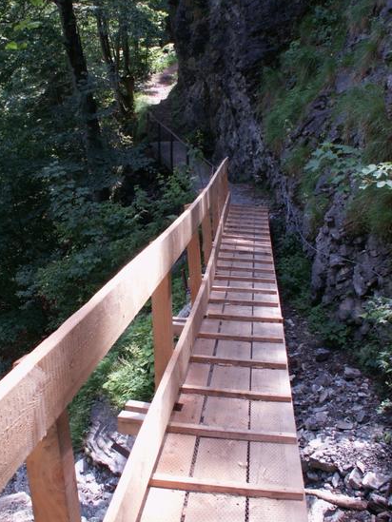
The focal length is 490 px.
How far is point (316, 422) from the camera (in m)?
4.131
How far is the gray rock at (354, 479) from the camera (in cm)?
341.2
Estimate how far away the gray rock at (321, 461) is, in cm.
363.7
